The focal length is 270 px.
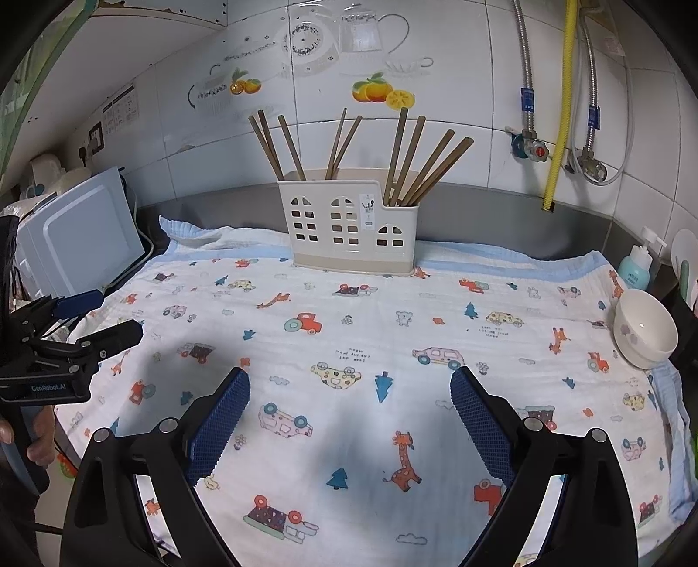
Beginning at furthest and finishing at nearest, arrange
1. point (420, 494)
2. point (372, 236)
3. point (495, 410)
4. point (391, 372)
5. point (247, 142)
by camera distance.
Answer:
point (247, 142), point (372, 236), point (391, 372), point (420, 494), point (495, 410)

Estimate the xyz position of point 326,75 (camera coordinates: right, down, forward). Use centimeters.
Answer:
(-3.5, -36.0, 32.7)

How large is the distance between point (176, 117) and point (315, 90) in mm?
316

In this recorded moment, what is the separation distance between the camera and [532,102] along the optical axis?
0.254 m

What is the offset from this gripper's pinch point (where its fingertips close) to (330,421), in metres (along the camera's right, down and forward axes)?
(-0.017, 0.074, 0.089)

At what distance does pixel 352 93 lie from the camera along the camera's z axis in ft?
1.126

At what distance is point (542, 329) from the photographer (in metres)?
0.276

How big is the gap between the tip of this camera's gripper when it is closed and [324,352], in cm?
15.8

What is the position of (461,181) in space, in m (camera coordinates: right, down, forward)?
(0.195, -0.197, 0.402)

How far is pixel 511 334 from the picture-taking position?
0.279 meters

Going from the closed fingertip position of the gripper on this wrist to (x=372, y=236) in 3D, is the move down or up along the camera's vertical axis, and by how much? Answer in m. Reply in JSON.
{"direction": "up", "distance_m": 0.119}

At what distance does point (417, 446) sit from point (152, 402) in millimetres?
279

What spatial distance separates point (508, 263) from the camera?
404mm

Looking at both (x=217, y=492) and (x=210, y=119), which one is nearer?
(x=217, y=492)

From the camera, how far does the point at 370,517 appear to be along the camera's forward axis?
0.486 feet

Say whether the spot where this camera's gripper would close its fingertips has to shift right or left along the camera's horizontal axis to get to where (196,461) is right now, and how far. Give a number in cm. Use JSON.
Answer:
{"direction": "left", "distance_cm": 4.7}

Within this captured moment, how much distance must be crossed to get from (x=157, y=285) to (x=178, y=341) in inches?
7.62

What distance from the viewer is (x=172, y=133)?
1.347ft

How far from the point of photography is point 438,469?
6.84 inches

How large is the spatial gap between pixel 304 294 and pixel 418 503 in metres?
0.289

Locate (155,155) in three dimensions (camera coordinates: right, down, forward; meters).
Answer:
(-0.450, -0.331, 0.444)

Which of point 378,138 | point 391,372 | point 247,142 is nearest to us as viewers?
point 391,372

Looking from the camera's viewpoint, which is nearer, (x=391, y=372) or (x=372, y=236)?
(x=391, y=372)

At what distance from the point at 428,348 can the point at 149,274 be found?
53.5 centimetres

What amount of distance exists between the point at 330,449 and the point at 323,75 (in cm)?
50.6

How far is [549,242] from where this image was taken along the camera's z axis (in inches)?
15.80

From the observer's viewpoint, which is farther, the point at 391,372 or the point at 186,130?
the point at 186,130
